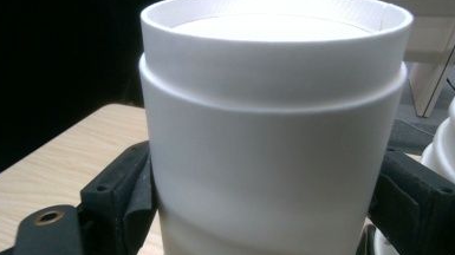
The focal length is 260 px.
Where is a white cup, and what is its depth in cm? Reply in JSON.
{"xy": [271, 103], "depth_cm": 4.6}
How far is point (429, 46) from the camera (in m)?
1.257
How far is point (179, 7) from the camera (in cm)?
7.6
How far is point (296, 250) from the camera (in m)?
0.064
